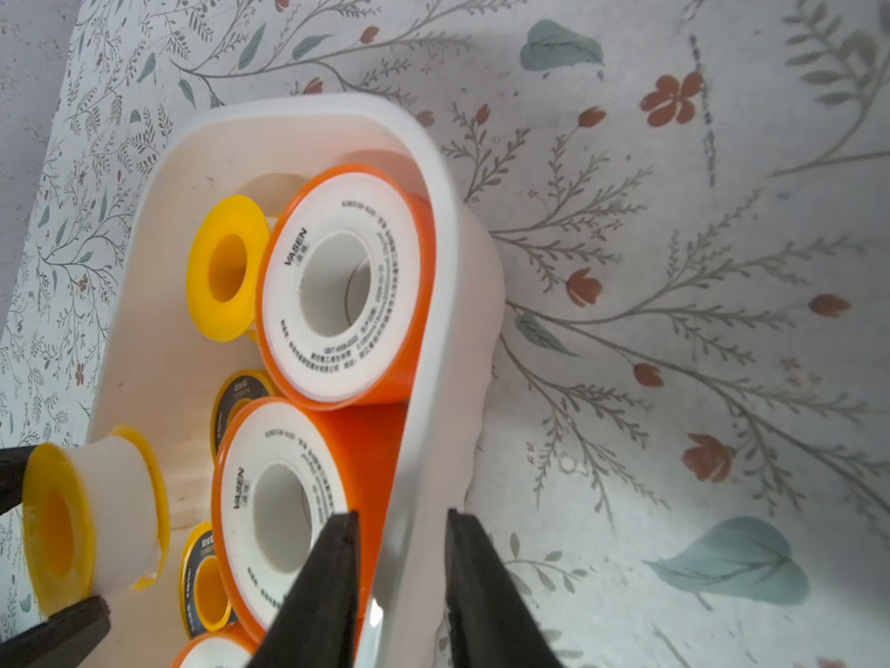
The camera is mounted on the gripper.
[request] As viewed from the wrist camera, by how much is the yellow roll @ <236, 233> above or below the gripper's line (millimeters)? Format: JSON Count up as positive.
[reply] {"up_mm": 32}
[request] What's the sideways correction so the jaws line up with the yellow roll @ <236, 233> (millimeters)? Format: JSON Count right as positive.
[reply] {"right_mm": -71}
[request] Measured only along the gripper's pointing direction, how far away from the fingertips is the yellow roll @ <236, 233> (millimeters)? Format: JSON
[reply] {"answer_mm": 108}
